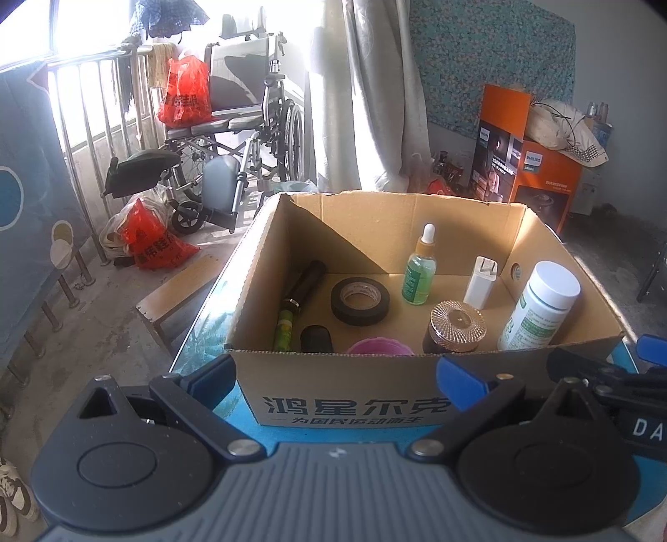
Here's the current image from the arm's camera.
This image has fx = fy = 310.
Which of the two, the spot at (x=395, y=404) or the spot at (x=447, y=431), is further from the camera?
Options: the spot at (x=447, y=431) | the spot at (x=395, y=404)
the spot at (x=395, y=404)
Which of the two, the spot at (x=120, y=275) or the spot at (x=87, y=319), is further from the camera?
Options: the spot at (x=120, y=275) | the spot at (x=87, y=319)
the spot at (x=120, y=275)
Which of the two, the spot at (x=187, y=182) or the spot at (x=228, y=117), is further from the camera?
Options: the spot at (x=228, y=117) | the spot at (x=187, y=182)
the spot at (x=187, y=182)
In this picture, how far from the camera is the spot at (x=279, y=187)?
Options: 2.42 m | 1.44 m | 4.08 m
1.44 m
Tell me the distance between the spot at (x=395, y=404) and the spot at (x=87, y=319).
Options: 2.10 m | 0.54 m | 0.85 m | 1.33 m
1.33 m
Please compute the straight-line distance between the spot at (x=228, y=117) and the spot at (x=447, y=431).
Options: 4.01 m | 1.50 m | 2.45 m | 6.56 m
1.50 m
